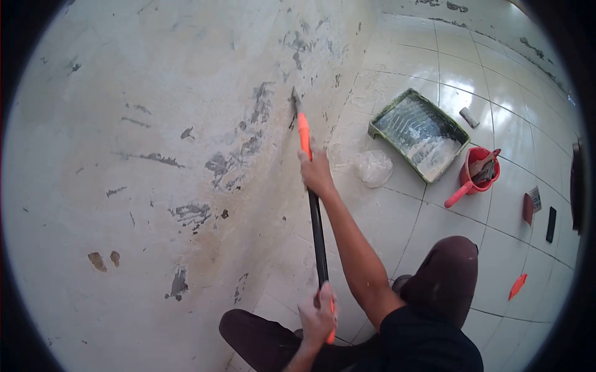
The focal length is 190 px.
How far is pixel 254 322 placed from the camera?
399 mm

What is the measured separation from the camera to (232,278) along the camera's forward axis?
57.0 cm

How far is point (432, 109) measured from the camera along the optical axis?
0.580 metres

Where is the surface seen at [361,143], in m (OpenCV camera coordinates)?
(0.276, -0.176, 0.742)

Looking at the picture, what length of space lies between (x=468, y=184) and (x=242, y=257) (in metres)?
0.756

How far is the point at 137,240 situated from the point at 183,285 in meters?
0.200

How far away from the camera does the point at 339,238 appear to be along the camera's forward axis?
1.251 ft

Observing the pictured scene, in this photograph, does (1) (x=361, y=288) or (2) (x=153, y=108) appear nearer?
(2) (x=153, y=108)

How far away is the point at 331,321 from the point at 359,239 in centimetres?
17.6

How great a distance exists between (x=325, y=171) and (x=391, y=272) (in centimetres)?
44.8

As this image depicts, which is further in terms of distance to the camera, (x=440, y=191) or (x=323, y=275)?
(x=440, y=191)

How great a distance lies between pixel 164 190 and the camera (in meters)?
0.317

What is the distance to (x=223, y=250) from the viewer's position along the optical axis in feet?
1.640

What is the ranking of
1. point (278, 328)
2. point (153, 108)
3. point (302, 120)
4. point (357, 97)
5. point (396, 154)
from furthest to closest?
point (357, 97) → point (396, 154) → point (302, 120) → point (278, 328) → point (153, 108)

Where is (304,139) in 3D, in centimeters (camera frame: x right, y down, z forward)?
(2.7, -12.4, 48.9)

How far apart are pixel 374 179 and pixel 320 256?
360 millimetres

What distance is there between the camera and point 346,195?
0.716m

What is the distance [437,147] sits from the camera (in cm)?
57.8

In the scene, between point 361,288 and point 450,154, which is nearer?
point 361,288

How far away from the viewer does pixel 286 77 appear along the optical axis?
0.483 metres

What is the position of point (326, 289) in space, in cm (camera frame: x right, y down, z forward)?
(6.1, 19.7, 32.3)

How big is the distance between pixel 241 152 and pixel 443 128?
2.458ft

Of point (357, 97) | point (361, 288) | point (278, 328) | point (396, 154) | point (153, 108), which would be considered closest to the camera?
point (153, 108)
